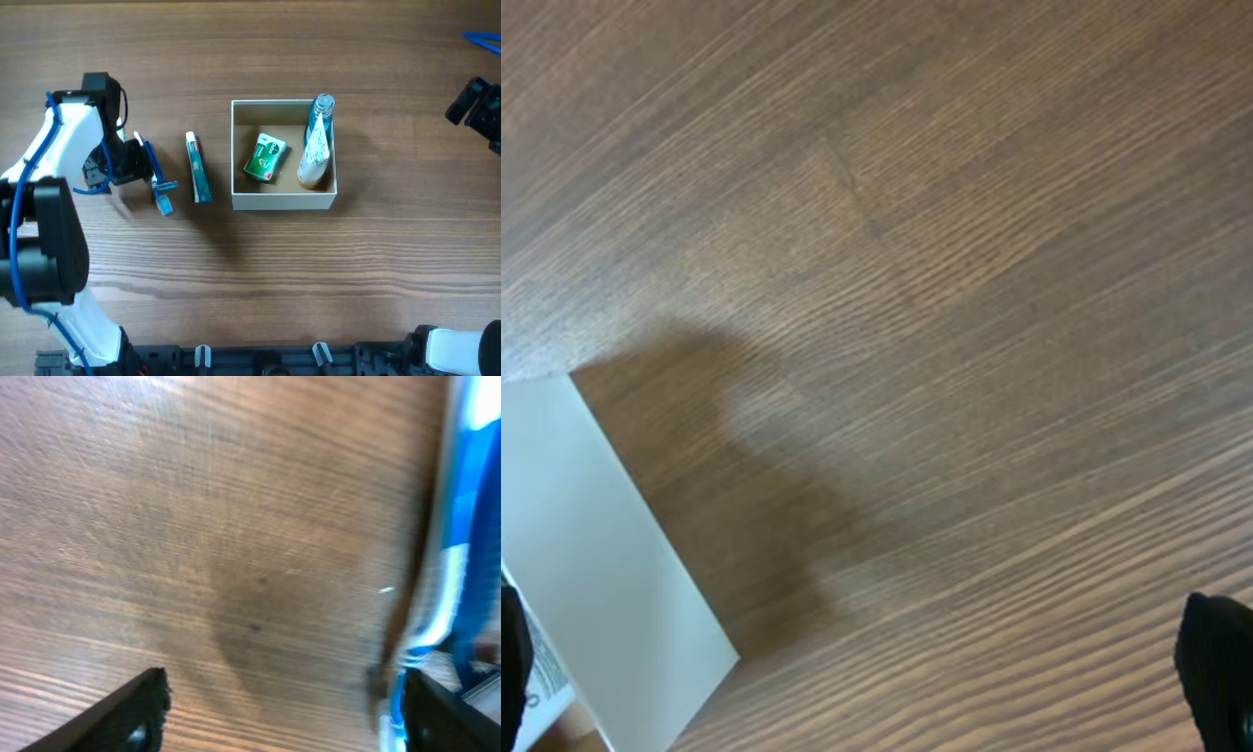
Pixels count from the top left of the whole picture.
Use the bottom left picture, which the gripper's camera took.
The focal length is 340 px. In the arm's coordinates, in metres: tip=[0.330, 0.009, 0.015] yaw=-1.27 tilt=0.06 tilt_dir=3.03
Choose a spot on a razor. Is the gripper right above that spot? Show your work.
Razor: pixel (479, 522)
Going straight down, the gripper lands at: (286, 620)
Offset right in the picture ≈ 0.055 m
Offset up in the picture ≈ 0.039 m
Picture right, in the arm's axes = (cos(yaw), sin(yaw)) = (cos(-1.27), sin(-1.27)) = (0.296, -0.955)
Picture up, in the arm's axes = (-sin(yaw), cos(yaw)) = (0.955, 0.296)
Move = offset right × picture right + offset up × picture up = 0.055 × (0.296, -0.955) + 0.039 × (0.955, 0.296) = (0.054, -0.041) m
Goal = tip + move = (0.330, 0.009) + (0.054, -0.041) = (0.384, -0.032) m
Length of the move = √(0.054² + (-0.041)²) = 0.068 m
Lined up (within 0.02 m)? 0.068 ≥ 0.02, so no
